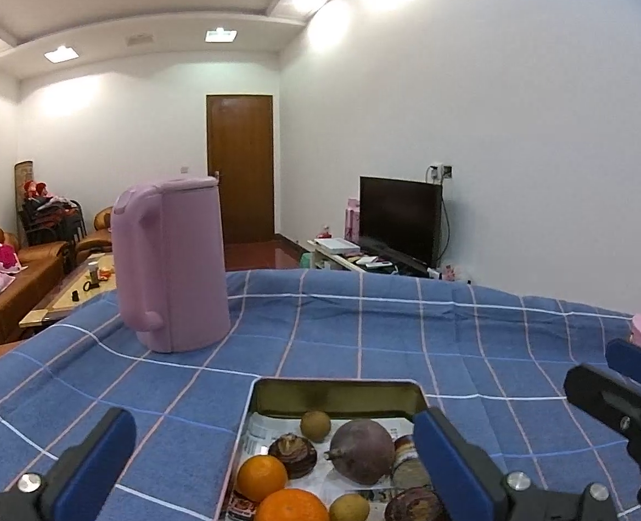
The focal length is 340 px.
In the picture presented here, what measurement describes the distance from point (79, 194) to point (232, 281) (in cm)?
412.7

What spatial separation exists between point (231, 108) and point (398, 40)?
9.134 feet

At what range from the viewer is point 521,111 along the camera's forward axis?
3.921 feet

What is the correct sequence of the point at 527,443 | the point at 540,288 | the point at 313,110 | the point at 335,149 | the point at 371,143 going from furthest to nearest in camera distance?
the point at 313,110, the point at 335,149, the point at 371,143, the point at 540,288, the point at 527,443

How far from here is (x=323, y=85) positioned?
3005 mm

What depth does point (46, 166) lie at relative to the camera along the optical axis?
10.188 ft

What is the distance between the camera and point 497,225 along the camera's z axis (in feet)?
4.726

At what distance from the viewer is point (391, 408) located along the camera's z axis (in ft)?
0.938

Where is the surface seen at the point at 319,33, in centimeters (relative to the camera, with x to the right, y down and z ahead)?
(8.0, -236.6, 289.5)

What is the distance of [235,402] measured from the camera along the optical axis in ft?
0.979

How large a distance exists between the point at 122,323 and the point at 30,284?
2.305m

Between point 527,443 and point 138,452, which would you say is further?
point 527,443

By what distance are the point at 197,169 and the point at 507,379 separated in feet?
14.101

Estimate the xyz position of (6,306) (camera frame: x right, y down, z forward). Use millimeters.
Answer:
(-1948, 191, 1399)

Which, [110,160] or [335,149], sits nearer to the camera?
[335,149]

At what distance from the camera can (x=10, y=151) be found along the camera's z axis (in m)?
2.651

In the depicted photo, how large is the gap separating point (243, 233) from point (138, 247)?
428.1 cm

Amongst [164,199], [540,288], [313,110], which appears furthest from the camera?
[313,110]

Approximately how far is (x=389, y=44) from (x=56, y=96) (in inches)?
155.74

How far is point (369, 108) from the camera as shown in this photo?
7.748 ft

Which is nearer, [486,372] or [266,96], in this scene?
[486,372]

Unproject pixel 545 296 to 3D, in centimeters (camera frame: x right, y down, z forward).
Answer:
(96.4, 10.6, 119.1)

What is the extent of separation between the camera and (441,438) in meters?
0.086
